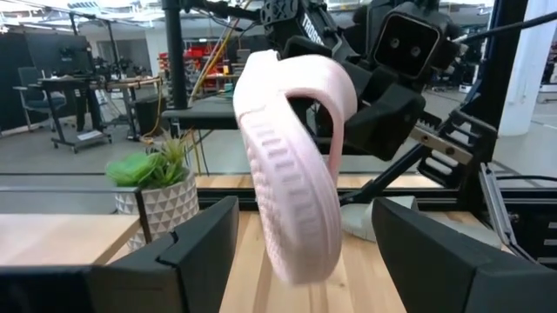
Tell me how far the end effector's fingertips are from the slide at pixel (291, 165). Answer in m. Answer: It measures 0.020 m.
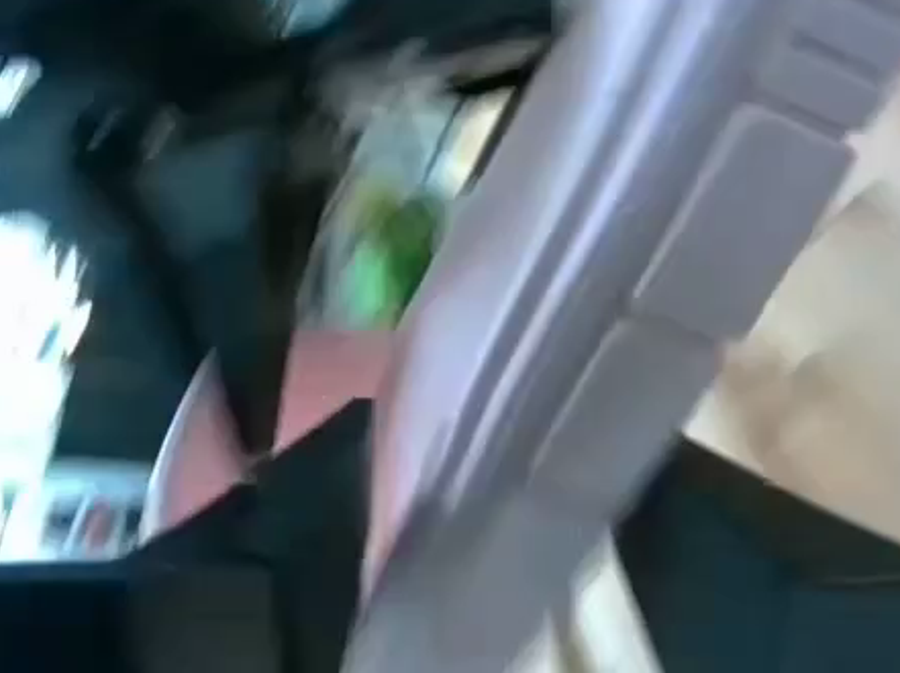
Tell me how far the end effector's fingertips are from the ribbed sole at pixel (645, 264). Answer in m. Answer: It measures 0.046 m.
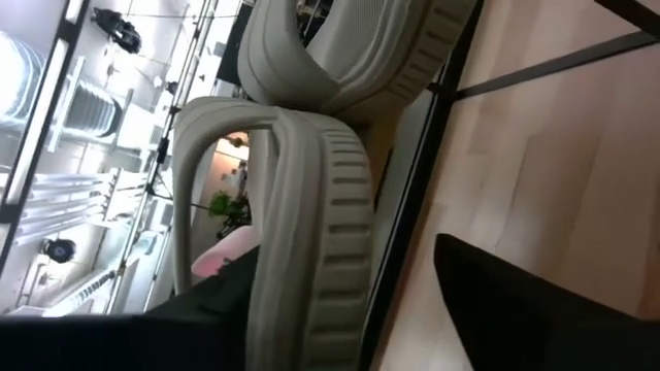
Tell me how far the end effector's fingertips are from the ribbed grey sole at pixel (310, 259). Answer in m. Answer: It measures 0.040 m.
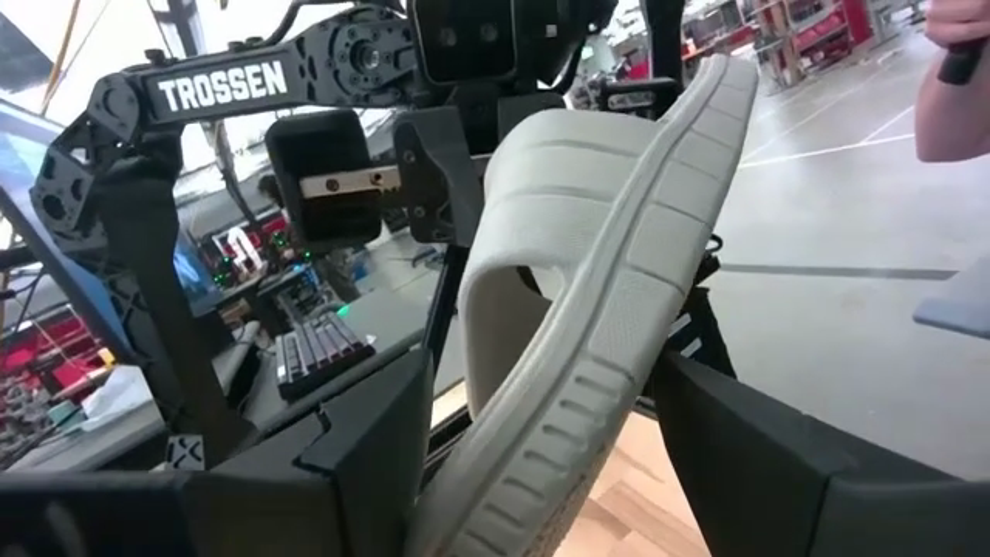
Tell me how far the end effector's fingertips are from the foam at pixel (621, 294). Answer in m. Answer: It measures 0.031 m.
